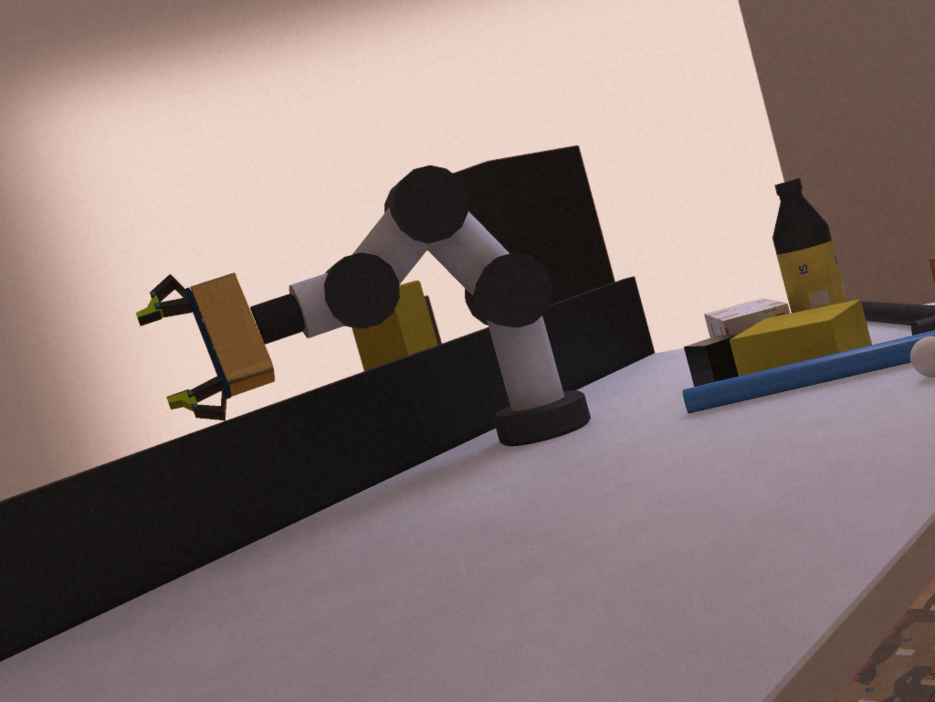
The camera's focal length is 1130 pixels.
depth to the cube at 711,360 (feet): 4
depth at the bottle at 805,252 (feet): 4
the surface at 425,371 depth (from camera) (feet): 4
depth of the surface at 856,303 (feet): 4
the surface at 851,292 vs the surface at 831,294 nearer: surface at 831,294
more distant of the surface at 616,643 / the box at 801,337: box at 801,337
